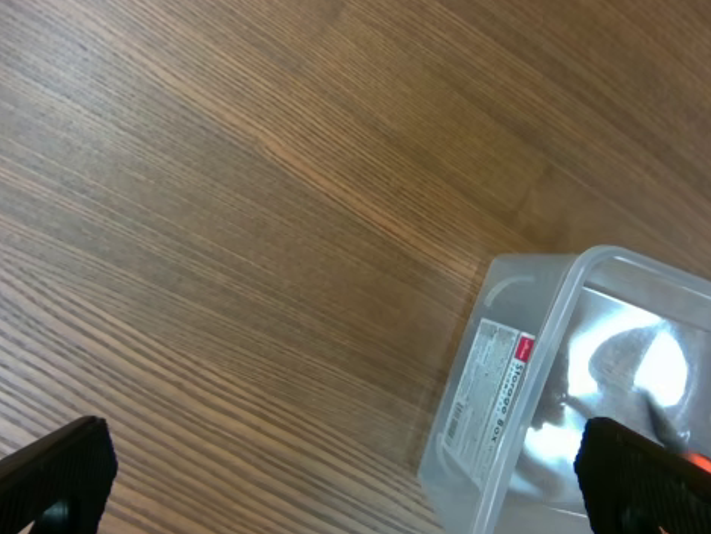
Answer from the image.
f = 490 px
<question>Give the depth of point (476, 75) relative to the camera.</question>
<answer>around 0.309 meters</answer>
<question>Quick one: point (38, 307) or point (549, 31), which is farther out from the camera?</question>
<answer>point (549, 31)</answer>
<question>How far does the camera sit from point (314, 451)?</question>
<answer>around 0.307 meters</answer>
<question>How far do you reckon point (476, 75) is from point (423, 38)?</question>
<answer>around 0.040 meters</answer>
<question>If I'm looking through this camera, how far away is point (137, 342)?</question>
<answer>around 0.275 meters</answer>
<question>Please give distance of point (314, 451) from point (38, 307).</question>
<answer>around 0.179 meters</answer>
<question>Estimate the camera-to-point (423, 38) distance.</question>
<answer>around 0.299 meters</answer>
